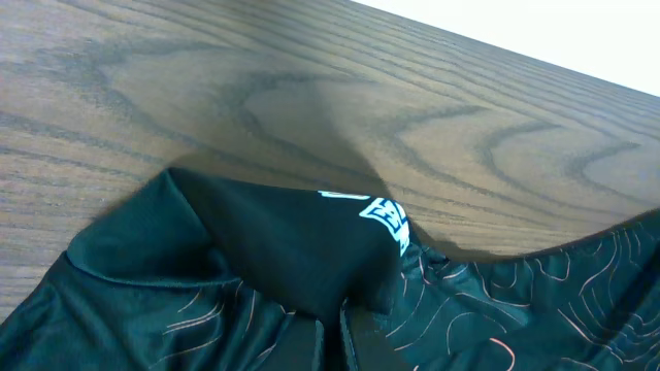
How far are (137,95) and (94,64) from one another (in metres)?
0.029

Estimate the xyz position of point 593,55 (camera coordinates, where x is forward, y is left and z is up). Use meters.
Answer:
(0.317, -0.249, 0.126)

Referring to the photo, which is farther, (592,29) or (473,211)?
(592,29)

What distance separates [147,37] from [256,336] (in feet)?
0.642

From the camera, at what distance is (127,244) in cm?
18.0

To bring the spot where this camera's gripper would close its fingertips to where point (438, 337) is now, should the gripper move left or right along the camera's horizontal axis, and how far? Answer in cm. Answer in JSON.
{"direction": "right", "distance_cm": 7.6}

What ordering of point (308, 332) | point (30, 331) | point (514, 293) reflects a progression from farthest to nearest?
1. point (514, 293)
2. point (30, 331)
3. point (308, 332)

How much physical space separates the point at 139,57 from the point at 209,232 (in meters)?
0.117

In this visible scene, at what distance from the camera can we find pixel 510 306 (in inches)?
10.17

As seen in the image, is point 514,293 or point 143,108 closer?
point 143,108

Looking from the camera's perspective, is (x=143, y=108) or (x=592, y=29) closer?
(x=143, y=108)

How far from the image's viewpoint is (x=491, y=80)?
0.294m

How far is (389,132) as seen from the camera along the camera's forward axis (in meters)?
0.253

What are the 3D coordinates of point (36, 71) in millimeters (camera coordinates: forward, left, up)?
(187, 167, 65)

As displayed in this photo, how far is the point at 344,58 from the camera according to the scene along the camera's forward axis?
0.251 metres

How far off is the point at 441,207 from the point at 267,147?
138 millimetres

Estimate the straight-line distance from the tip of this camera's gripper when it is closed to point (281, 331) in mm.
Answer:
124

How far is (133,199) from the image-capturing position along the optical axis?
0.187 m

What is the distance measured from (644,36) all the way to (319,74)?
12.36 inches

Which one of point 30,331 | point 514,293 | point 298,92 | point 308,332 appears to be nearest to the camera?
point 308,332

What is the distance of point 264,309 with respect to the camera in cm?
20.1

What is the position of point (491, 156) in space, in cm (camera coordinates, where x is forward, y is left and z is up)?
(28.1, -13.3, 2.5)

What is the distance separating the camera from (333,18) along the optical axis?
25.3cm

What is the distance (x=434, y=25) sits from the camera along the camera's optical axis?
283mm

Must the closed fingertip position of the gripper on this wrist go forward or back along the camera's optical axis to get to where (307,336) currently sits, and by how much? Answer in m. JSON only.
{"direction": "back", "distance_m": 0.029}

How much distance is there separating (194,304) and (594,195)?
35.4 centimetres

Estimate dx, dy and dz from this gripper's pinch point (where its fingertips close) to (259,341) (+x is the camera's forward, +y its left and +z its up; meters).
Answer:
(0.101, 0.043, -0.058)
